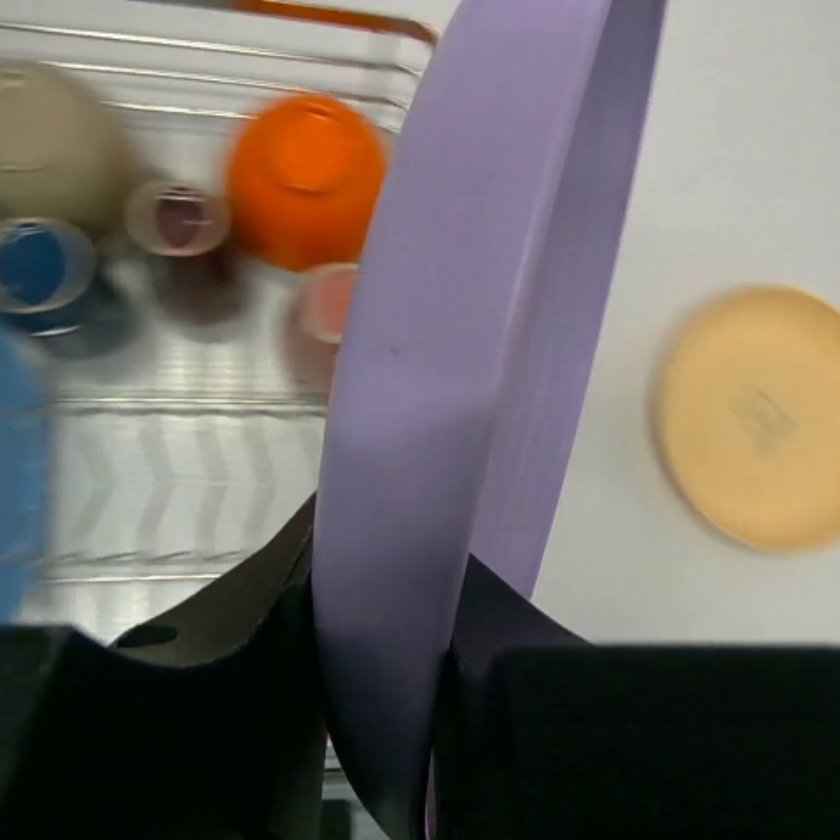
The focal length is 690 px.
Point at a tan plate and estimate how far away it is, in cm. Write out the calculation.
Position in the image: (776, 424)
Endpoints: (775, 287), (775, 548)
Apparent size = 548 - 287 = 261 px
True size ~ 20.5 cm
Depth = focal length * true size / apparent size = 690 * 20.5 / 261 = 54.2 cm
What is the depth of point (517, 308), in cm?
7.2
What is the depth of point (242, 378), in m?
0.462
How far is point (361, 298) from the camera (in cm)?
7.8
